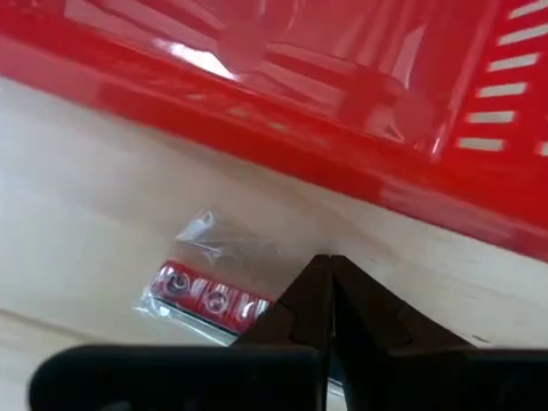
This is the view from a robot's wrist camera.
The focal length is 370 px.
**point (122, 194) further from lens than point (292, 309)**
yes

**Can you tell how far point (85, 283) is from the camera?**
4 inches

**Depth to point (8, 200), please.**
4 inches

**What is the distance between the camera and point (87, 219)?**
4 inches

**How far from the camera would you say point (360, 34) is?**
4 inches

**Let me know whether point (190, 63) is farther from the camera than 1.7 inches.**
yes

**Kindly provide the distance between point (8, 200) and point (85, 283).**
1 inch

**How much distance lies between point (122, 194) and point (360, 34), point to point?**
3 inches

